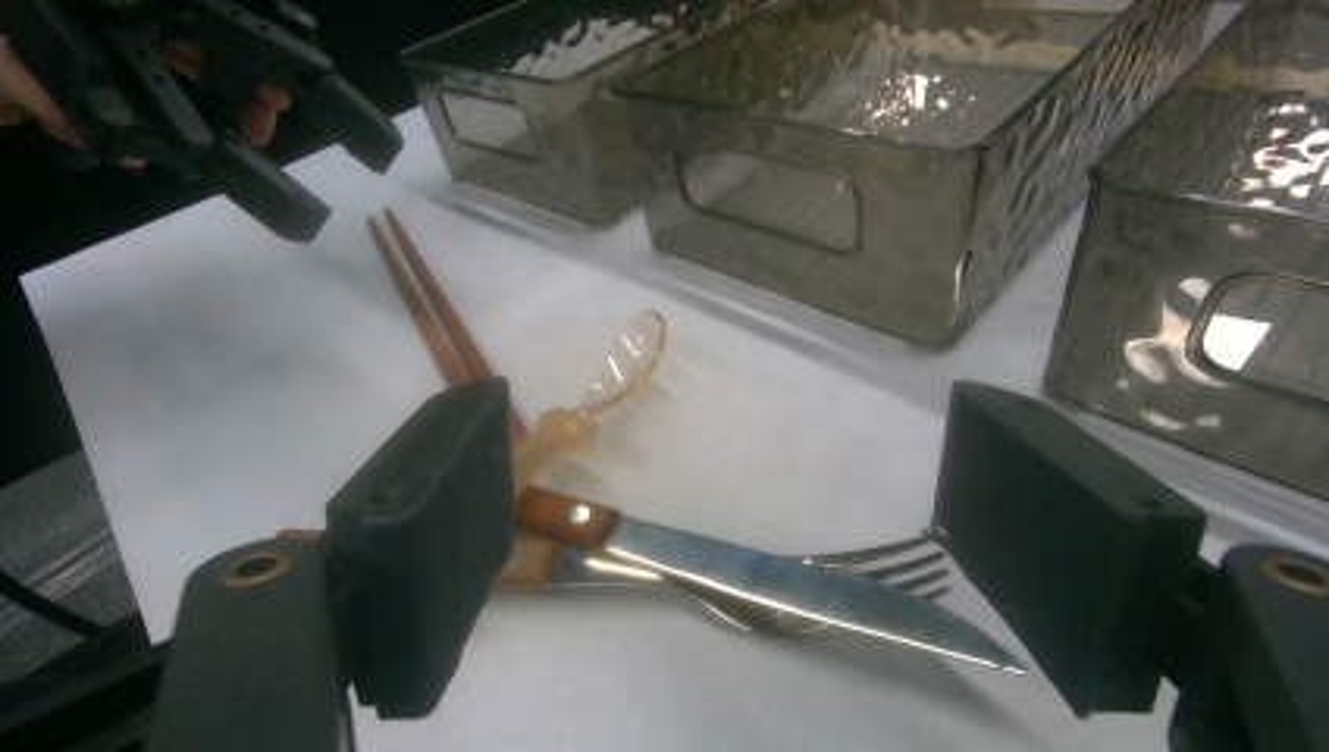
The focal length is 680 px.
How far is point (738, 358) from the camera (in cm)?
25.9
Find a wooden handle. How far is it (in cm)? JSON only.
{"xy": [559, 518], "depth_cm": 20.0}
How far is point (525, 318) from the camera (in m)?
0.30
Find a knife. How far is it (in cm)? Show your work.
Position in the image: (832, 596)
Opposite edges: (765, 607), (779, 555)
Size in the image = √((779 − 765)² + (607 − 555)²) = 54 px
Actual size ≈ 1.4 cm
Depth = focal length × actual size / size in the image = 680 × 1.4 / 54 = 17.6 cm
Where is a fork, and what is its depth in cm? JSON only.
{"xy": [546, 565], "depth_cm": 19.1}
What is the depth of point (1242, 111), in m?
0.30
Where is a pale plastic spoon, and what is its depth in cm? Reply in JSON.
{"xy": [565, 424], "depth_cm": 21.7}
